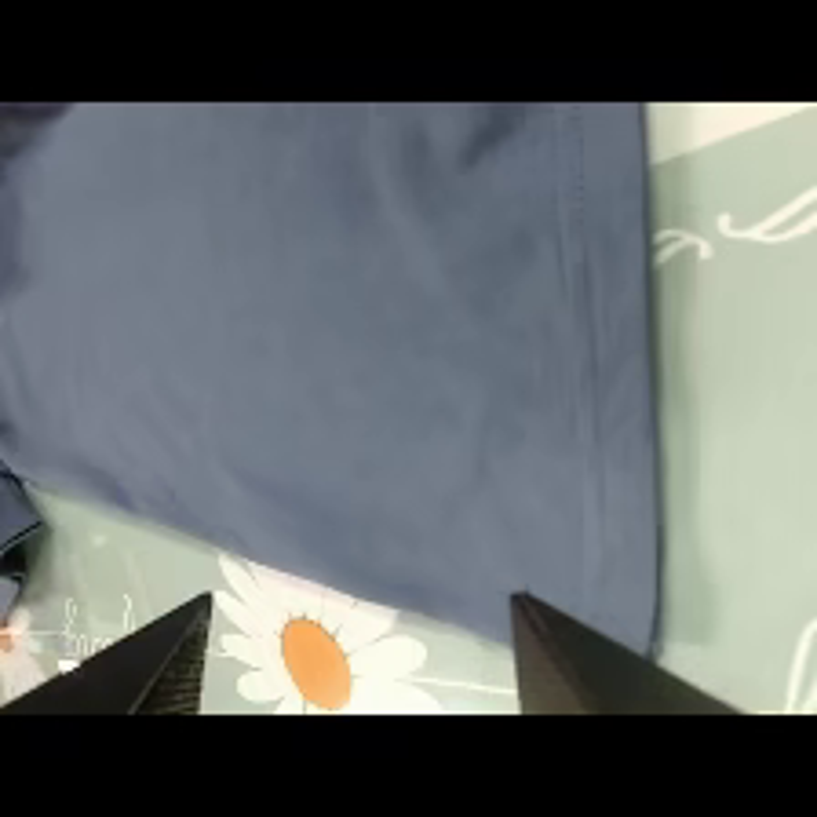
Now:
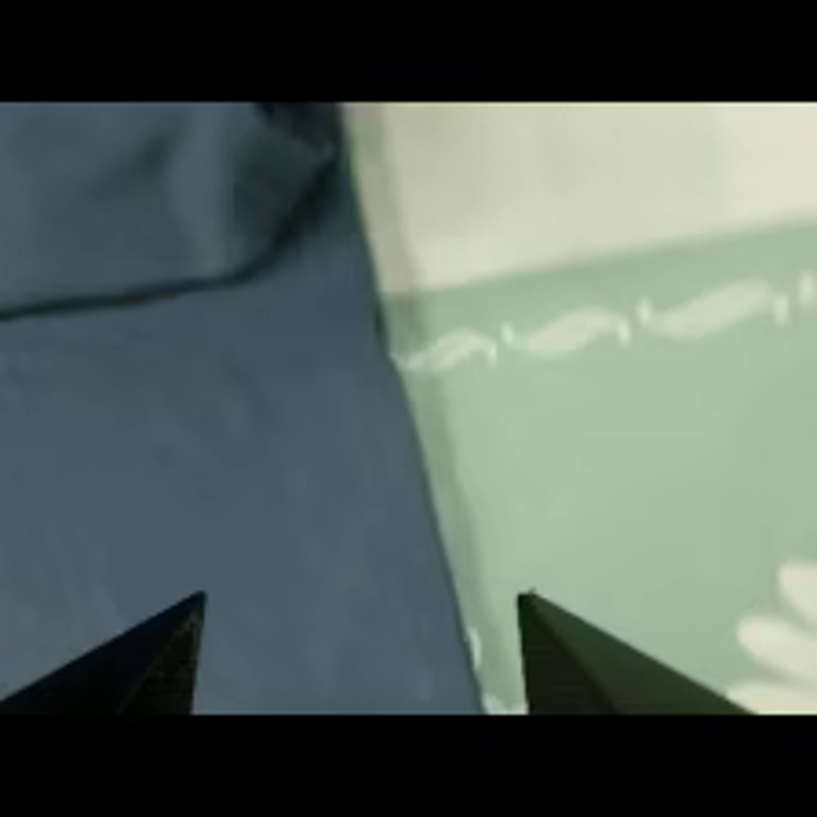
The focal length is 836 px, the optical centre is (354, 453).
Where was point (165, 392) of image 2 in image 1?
[409, 313]
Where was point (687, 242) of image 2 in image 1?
out of view
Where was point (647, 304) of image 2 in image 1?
out of view
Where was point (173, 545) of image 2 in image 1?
[408, 503]
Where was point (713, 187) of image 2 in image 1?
out of view
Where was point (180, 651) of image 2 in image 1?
on the gripper
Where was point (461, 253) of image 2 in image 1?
out of view
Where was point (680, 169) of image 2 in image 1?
out of view
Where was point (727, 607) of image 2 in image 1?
out of view
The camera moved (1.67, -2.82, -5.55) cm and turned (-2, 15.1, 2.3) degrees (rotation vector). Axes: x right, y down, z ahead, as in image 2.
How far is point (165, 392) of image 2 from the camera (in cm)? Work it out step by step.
Match in image 1: (409, 313)
Lens distortion: small
Corrected for the turn = (409, 313) rotated by (2, -15.1, -2.3) degrees = (180, 282)
Parallax in y = 282 - 392 = -110 px
Pixels from centre = 282 - 453 = -171 px
Depth = (focal length * move down - pixels from centre * move ahead) / parallax = (836 * (-2.82) - (-171) * (-5.55)) / (-110) = (-2357.52 - 949.05) / (-110) = -3306.57 / (-110) = 30.1 cm
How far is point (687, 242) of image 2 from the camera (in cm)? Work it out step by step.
Match in image 1: out of view, so can't triangulate
Estimated depth ~ 20.2 cm
